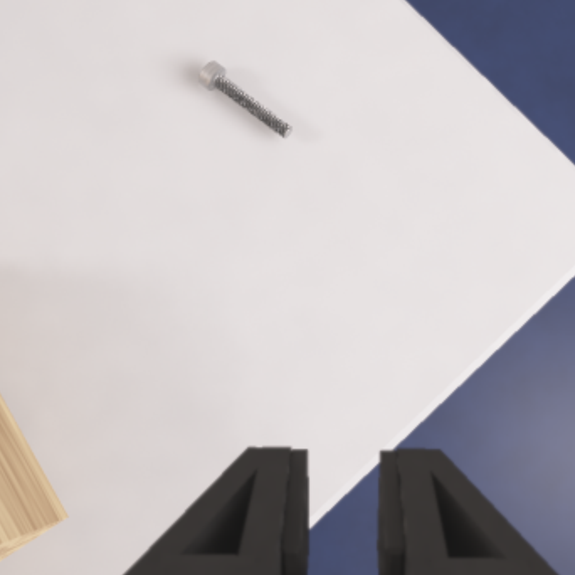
From the bolt at column 219, row 81, how far is pixel column 236, row 448?
(a) 5.6 inches (b) 3.9 inches
(b) 3.9 inches
What distance is the bolt at column 219, row 81 from the camera at?
(a) 8.7 inches (b) 4.1 inches (c) 2.0 inches
(a) 8.7 inches
For this image, determine the depth of pixel column 363, row 424.
(a) 39.3 inches (b) 18.0 inches (c) 3.8 inches (d) 8.3 inches
(d) 8.3 inches
